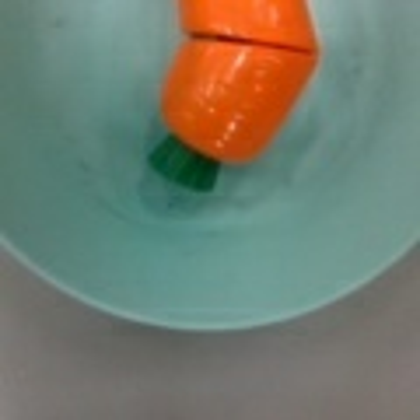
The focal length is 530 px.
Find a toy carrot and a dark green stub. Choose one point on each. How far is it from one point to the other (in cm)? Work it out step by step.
Toy carrot: at (229, 92), depth ~ 13.6 cm
Dark green stub: at (180, 166), depth ~ 14.7 cm
Gap in the image plane ~ 2.2 cm
Depth gap = 14.7 - 13.6 = 1.1 cm
Total distance = sqrt(gap in the image plane**2 + depth gap**2) = sqrt(2.2**2 + 1.1**2) = 2.5 cm
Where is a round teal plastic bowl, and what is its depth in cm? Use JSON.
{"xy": [334, 201], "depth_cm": 15.8}
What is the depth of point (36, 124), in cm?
15.3
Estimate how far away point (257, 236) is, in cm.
16.2
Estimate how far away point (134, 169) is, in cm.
16.2
